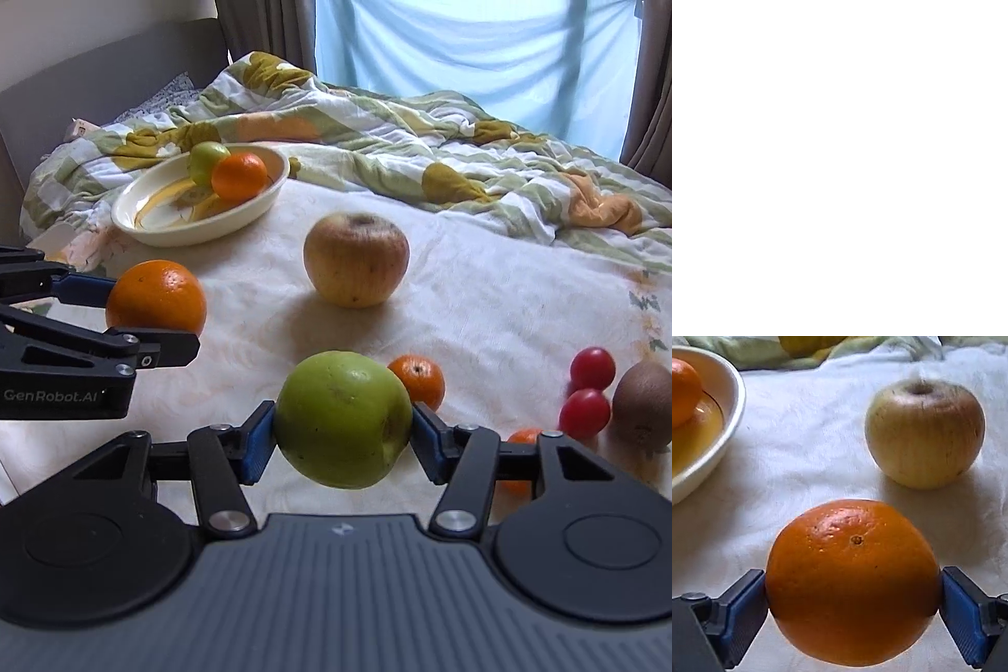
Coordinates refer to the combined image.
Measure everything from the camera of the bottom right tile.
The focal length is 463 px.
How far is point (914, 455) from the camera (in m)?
0.248
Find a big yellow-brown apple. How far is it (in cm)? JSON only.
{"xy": [924, 433], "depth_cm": 24.4}
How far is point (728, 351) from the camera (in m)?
0.713
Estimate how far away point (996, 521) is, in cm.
26.0
